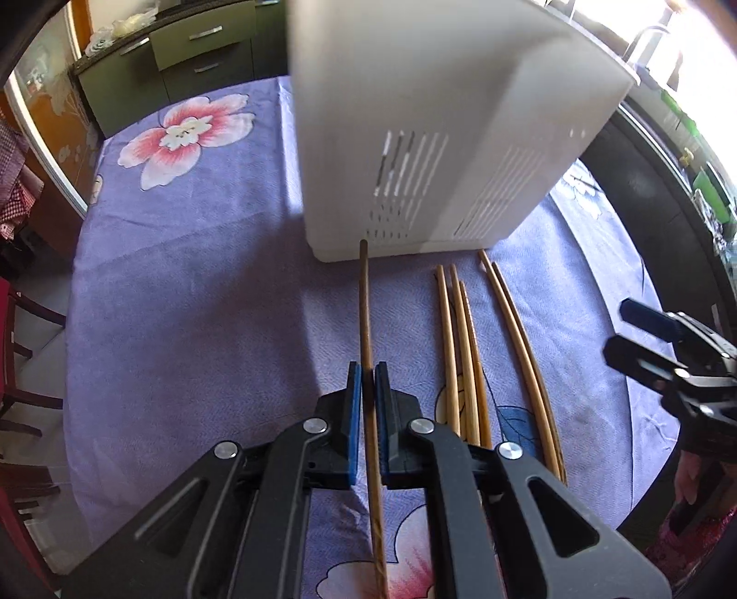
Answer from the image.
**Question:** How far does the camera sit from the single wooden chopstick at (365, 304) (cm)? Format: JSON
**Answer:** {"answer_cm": 14.0}

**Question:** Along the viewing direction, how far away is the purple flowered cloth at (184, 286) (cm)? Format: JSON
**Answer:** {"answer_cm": 15.4}

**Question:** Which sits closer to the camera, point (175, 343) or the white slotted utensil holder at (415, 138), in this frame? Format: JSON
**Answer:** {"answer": "white slotted utensil holder at (415, 138)"}

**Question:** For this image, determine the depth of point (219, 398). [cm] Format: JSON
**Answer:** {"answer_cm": 13.3}

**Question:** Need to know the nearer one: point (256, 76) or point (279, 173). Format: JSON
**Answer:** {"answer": "point (279, 173)"}

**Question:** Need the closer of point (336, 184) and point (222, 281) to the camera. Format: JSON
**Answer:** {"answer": "point (336, 184)"}

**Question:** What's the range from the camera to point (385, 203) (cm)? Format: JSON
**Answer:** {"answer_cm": 12.3}

